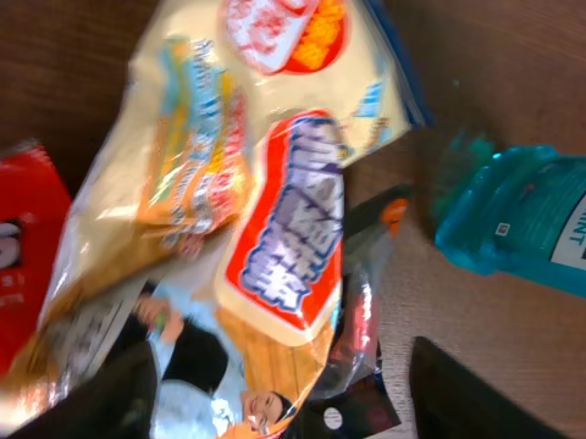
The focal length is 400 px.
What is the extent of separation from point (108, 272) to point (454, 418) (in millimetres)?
113

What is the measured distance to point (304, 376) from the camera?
6.07 inches

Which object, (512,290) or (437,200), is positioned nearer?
(437,200)

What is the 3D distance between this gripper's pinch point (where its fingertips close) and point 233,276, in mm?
59

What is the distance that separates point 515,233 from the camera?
0.595 feet

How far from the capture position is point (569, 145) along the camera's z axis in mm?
260

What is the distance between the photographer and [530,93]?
0.244m

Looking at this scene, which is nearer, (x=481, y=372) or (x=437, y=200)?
(x=437, y=200)

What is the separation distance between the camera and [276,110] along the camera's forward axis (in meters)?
0.142

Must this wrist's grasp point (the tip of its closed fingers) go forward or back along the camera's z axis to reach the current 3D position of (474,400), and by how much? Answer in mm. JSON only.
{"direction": "back", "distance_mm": 27}

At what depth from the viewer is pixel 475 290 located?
0.250 meters

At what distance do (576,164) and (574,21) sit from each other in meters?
0.133

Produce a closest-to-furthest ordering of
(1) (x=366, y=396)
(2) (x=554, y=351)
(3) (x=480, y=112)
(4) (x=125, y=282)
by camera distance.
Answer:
(4) (x=125, y=282), (1) (x=366, y=396), (3) (x=480, y=112), (2) (x=554, y=351)

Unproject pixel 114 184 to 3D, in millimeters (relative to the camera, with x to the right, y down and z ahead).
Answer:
(-65, -13, 142)

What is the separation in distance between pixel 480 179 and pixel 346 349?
118 mm

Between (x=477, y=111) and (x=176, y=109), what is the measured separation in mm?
176

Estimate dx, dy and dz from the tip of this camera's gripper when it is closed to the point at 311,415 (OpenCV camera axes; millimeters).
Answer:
(12, 65, 104)

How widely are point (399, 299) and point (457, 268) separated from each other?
0.043 m

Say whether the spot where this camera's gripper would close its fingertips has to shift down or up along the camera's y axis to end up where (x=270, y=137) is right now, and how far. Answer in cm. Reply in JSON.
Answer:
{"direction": "up", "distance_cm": 6.4}

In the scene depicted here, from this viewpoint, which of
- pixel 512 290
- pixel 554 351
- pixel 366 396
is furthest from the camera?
pixel 554 351

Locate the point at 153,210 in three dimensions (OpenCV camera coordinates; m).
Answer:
(-0.051, -0.003, 0.145)

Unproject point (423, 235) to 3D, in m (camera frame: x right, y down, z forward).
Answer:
(0.075, 0.010, 0.231)

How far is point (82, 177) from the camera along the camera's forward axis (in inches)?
6.58

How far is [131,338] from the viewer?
0.131 m

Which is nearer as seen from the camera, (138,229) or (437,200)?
(138,229)

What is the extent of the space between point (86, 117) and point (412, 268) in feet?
0.605

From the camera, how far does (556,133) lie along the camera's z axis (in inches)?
10.04
